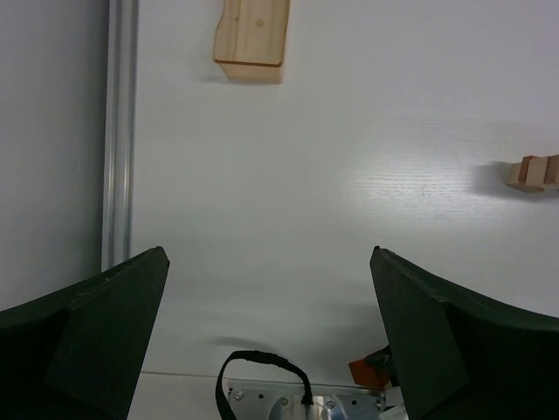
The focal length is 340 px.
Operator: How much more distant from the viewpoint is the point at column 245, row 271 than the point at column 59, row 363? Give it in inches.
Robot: 14.7 inches
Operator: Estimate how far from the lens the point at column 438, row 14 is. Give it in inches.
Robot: 17.0 inches
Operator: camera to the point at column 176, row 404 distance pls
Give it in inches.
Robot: 17.7 inches
